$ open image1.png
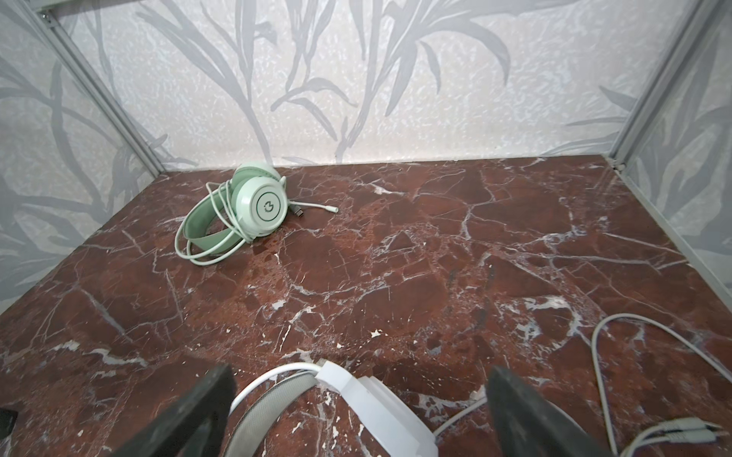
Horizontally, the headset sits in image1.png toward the left.
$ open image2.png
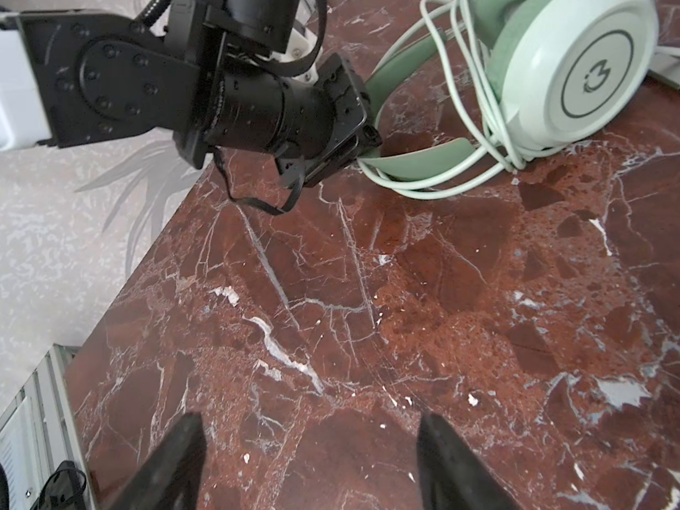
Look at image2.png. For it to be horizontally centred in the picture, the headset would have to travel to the left.
